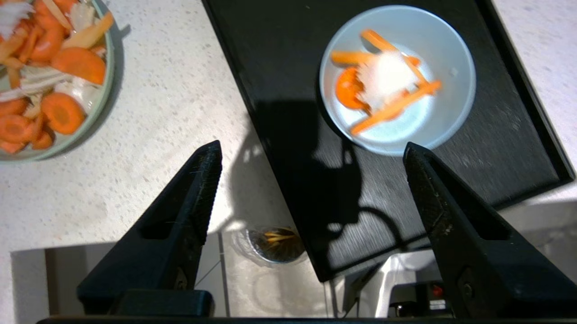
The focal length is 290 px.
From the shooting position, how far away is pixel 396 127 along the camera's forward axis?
0.899 feet

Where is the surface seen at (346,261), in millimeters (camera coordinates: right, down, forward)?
(55, 92, 281)

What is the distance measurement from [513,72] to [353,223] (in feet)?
0.682

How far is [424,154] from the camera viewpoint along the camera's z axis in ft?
0.380

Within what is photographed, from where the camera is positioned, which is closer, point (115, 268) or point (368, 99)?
point (115, 268)

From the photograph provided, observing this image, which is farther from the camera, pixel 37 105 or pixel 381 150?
pixel 37 105

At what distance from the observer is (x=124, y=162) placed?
306 millimetres

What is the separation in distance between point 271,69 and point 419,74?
13.9 centimetres

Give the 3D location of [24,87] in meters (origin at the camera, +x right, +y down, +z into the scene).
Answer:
(-0.247, -0.073, 0.271)

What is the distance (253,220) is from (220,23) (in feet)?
0.668

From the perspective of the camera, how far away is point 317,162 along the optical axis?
28.9cm

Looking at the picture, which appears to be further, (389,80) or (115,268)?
(389,80)

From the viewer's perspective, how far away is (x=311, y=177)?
28.8cm

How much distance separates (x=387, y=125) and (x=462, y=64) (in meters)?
0.076

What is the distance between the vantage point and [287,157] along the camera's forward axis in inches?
11.43

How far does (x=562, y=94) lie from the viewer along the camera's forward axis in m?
0.290

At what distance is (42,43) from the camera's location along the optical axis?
0.910 feet
